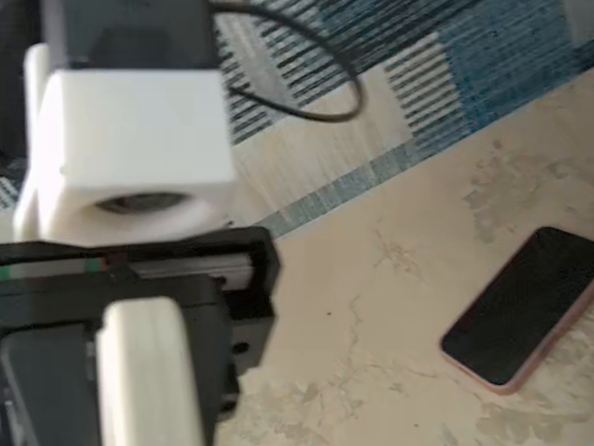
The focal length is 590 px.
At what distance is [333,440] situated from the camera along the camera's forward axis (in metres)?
0.523

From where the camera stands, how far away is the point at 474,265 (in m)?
0.583

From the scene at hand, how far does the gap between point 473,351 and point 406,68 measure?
34.5cm

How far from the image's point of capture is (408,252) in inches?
24.79

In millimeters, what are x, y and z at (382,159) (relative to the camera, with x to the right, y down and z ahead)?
(107, -78, 781)

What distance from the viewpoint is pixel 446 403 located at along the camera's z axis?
50.1 centimetres

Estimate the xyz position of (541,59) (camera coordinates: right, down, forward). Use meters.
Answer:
(0.292, -0.187, 0.744)

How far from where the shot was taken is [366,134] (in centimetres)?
75.7

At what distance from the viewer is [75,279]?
0.150 m

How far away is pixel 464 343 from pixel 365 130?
1.037 ft

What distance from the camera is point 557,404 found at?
0.461m

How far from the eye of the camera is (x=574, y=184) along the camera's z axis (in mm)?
593

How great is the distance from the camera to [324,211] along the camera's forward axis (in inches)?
31.67

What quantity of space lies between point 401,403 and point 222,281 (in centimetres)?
38.6

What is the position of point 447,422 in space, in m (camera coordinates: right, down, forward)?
(0.116, 0.146, 0.488)
